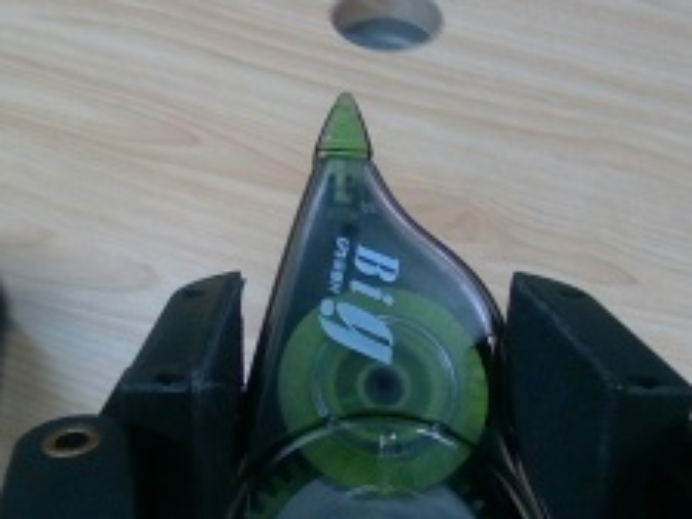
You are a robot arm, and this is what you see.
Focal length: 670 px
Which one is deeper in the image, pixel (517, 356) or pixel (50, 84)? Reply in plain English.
Pixel (50, 84), by depth.
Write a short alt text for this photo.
Green-tipped correction tape held over a wooden tabletop
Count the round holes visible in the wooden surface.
There is one round hole in the wooden surface.
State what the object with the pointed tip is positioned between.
Two black gripper fingers
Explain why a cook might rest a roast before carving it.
Resting lets the juices settle back into the meat, so less runs out when it is cut.
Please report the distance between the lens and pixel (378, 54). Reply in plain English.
Approximately 293 mm.
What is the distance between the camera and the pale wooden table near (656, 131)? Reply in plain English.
Approximately 268 mm.
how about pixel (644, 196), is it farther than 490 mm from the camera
No
